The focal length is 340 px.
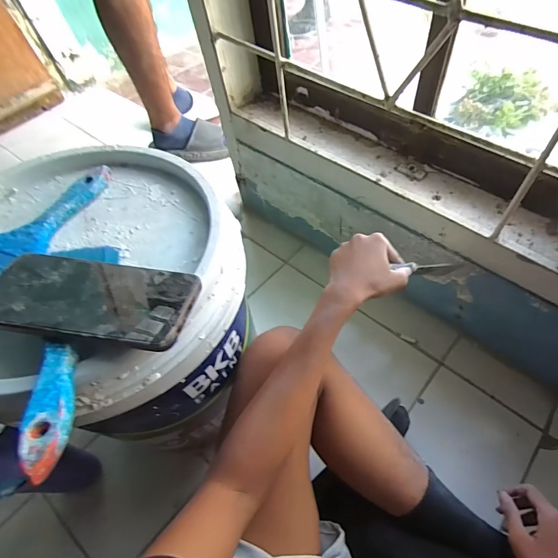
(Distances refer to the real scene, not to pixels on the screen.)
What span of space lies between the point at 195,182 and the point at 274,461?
12.19 inches

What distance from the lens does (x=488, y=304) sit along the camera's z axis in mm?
540

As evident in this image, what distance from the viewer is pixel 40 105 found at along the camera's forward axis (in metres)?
1.269

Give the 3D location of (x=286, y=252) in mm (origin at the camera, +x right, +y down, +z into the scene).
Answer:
(23, -58, 809)

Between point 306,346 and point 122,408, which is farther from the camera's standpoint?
point 306,346

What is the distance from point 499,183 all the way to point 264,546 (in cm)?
59.8

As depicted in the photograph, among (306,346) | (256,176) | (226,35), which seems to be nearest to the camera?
(306,346)

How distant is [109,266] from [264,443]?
224 millimetres

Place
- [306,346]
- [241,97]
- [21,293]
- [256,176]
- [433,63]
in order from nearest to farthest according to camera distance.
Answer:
[21,293], [306,346], [433,63], [241,97], [256,176]

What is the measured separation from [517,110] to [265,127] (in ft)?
2.295

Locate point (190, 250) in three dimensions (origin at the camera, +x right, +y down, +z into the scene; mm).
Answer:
(-83, -26, 352)

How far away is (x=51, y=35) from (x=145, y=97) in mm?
601

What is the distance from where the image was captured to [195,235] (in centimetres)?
36.5

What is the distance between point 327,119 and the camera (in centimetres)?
67.0

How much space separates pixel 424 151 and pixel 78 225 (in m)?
0.506

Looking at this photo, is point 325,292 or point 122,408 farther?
point 325,292

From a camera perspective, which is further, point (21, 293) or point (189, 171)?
point (189, 171)

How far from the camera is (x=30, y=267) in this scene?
0.314 m

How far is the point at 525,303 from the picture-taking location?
0.484 meters

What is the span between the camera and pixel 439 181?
0.547 meters

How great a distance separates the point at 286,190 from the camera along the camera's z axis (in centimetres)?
73.7

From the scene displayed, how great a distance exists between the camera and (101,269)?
30.7cm

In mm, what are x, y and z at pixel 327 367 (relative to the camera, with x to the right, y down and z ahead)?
(66, 117, 435)
